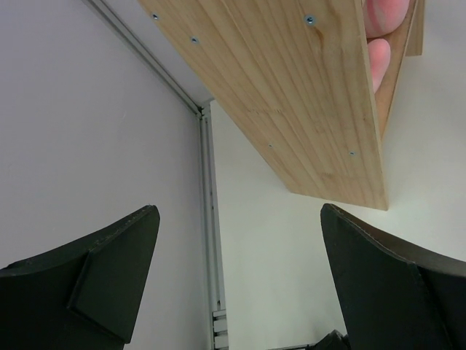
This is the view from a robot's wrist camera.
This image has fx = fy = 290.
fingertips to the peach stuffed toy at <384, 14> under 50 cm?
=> yes
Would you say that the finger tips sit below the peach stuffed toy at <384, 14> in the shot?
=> yes
